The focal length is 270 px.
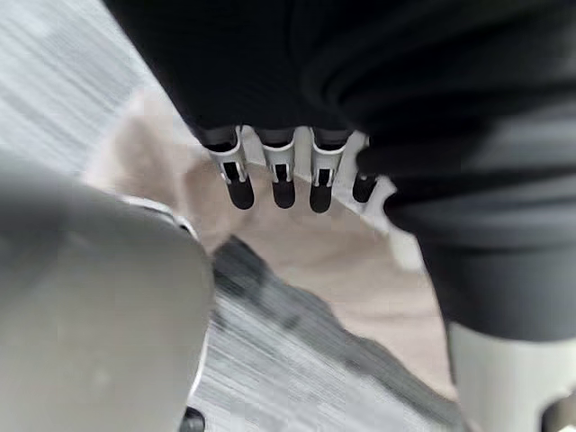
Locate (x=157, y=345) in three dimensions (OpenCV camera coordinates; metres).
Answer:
(-0.056, 0.049, 0.111)

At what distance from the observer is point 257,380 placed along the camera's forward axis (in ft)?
2.002

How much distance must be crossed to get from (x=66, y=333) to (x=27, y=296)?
0.051ft

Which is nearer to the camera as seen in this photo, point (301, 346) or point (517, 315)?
point (517, 315)

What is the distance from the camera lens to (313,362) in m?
0.662

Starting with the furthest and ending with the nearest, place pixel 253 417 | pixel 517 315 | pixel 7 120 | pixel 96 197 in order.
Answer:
1. pixel 253 417
2. pixel 7 120
3. pixel 96 197
4. pixel 517 315

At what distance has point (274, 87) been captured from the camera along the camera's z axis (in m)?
0.074

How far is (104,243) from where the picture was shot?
10.1 cm

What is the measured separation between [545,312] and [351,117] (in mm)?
62

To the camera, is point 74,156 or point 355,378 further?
point 355,378

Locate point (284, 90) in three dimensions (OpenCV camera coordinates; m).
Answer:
(-0.003, -0.037, 0.075)

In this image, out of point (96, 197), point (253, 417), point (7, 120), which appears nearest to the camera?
point (96, 197)

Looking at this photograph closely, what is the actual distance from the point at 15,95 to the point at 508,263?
25.80 inches

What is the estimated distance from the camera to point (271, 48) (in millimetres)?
62

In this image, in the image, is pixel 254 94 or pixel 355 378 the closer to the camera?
pixel 254 94

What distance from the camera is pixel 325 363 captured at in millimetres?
673

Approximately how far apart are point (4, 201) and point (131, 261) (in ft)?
0.134

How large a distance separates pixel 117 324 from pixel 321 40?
109mm

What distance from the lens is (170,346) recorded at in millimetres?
117

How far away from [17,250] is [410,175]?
0.109 metres

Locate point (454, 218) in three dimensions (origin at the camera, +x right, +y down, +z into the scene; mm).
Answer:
(35, -1, 60)

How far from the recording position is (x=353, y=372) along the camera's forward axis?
2.295 ft

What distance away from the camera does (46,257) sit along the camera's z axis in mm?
84
